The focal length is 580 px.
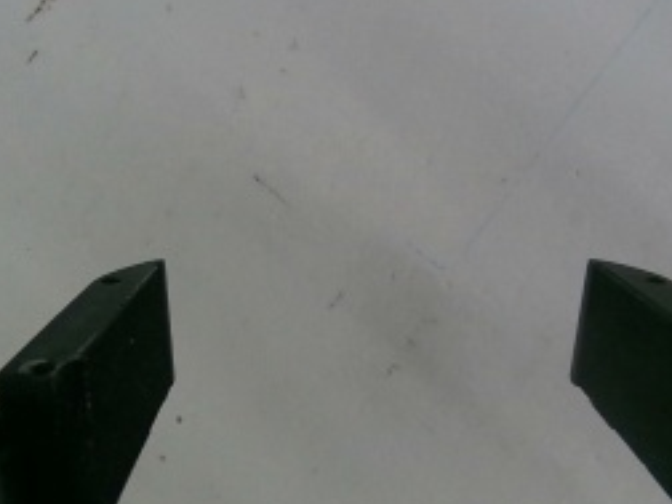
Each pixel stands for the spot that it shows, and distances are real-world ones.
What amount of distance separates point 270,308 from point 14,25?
4.90 inches

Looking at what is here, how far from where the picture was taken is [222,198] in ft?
0.595

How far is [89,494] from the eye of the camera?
71mm

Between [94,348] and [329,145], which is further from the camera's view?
[329,145]

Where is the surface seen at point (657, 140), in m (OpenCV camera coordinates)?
(0.094, -0.033, 0.172)

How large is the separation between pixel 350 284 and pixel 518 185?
0.058 m

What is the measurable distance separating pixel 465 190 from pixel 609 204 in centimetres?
4.2

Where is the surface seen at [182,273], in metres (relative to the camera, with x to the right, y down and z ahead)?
(-0.049, 0.007, 0.182)

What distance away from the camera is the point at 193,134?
18.2cm

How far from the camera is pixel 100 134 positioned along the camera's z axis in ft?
0.604

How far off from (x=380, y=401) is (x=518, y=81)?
0.105 meters

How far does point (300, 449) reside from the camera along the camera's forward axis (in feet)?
0.590

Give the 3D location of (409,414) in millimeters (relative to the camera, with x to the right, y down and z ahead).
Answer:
(22, 50, 177)

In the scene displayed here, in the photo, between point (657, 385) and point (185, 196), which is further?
point (185, 196)

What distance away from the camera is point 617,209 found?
0.173m

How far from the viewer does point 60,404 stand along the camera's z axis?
0.217ft

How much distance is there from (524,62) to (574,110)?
0.021 m

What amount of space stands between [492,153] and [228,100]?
0.271ft

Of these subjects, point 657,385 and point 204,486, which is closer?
point 657,385

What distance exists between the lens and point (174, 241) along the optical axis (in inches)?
7.19

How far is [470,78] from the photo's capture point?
17.6cm
